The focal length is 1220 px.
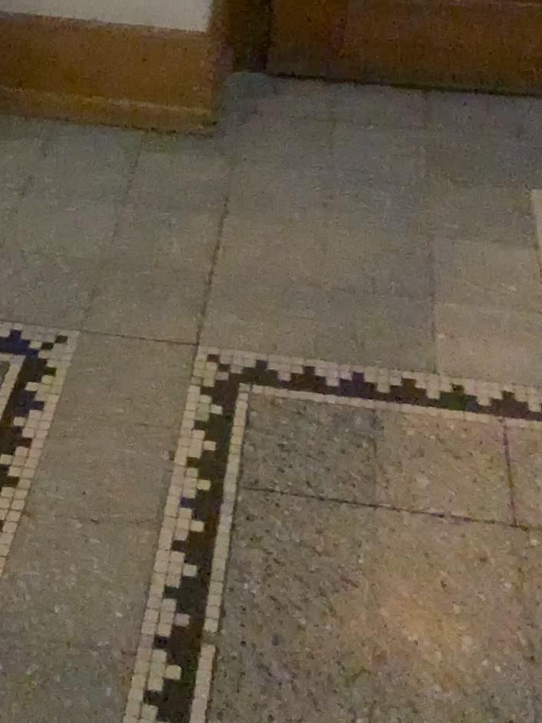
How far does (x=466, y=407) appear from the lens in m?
2.03

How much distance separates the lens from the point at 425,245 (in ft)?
7.75

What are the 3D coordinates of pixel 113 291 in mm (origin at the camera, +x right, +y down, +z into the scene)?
(-281, -124, 2180)

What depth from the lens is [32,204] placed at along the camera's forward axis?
2.37 m

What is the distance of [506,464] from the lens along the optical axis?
6.34 feet

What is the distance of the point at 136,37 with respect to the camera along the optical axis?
2494 mm

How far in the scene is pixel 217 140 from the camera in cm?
260

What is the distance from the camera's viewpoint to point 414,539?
181 cm

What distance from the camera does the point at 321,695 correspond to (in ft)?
5.27

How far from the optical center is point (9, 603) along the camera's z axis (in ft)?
5.49

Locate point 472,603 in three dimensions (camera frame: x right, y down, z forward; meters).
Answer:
(0.27, 0.32, 1.73)

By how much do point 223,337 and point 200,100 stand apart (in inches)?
27.1

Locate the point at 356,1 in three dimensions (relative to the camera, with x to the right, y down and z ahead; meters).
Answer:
(0.19, -0.80, 2.69)
